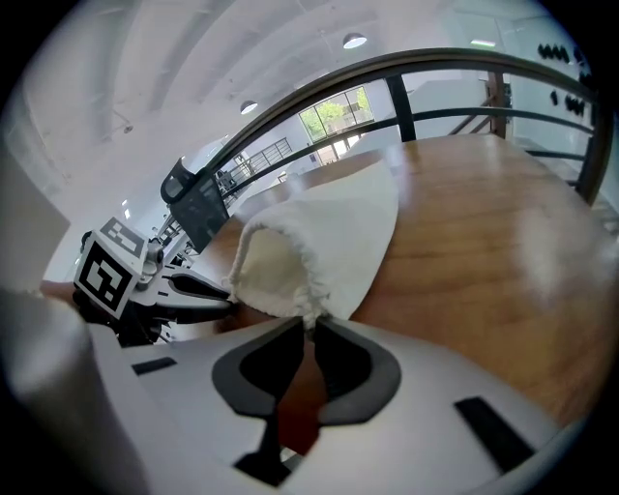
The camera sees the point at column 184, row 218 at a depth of 80 cm.
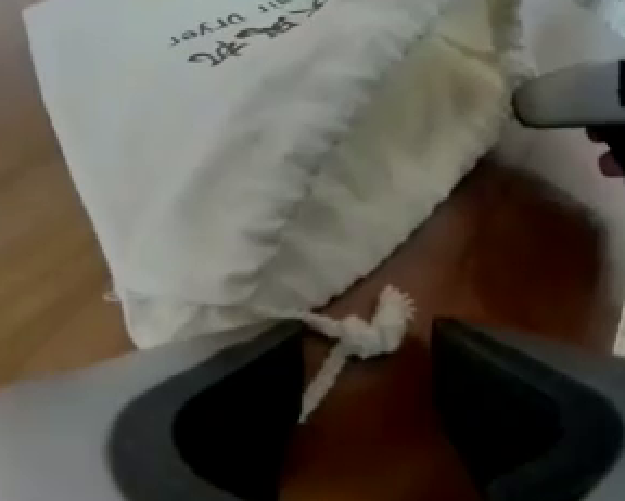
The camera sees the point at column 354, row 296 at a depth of 13 cm.
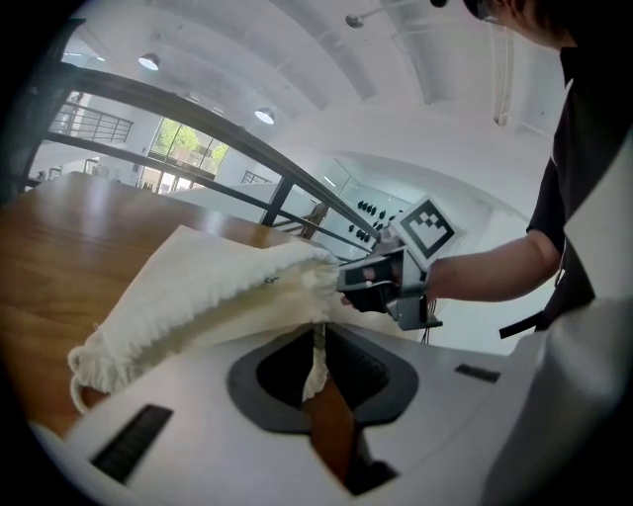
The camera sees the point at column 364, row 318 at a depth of 31 cm.
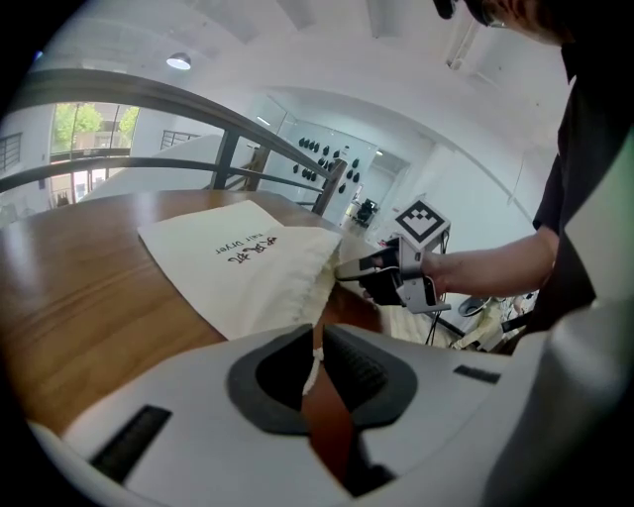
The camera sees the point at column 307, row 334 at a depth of 10 cm.
